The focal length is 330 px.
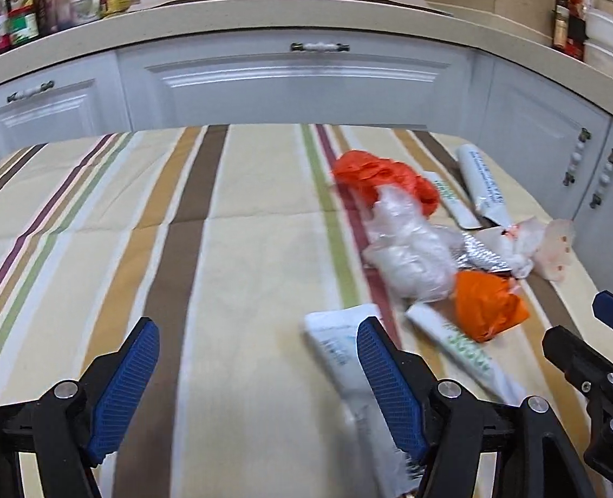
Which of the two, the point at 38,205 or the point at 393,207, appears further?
the point at 38,205

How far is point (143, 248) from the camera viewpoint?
23.4cm

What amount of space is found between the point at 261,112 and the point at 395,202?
0.509 meters

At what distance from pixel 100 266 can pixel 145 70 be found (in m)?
0.483

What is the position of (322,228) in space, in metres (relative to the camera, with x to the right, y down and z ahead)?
(0.013, -0.016, 0.264)

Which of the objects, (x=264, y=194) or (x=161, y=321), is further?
(x=264, y=194)

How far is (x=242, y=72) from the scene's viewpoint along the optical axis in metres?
0.573

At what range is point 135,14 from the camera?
0.423 m

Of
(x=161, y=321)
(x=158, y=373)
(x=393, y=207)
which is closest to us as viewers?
(x=158, y=373)

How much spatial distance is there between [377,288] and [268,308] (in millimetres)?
74

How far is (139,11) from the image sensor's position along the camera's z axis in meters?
0.422

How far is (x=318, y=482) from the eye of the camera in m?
0.127

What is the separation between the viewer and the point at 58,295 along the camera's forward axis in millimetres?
191

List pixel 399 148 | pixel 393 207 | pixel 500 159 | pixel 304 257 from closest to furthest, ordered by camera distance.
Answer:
pixel 393 207 → pixel 304 257 → pixel 399 148 → pixel 500 159

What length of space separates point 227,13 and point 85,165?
372 millimetres

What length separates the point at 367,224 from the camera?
270 millimetres

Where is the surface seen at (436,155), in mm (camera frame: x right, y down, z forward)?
(166, -115, 387)

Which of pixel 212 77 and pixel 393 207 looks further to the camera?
pixel 212 77

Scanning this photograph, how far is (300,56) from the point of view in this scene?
1.895 ft

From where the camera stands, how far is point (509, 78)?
0.575 m

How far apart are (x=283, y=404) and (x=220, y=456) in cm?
4.2

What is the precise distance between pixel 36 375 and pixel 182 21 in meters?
0.580

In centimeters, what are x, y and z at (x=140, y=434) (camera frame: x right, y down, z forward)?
(-8.0, 9.5, 13.4)
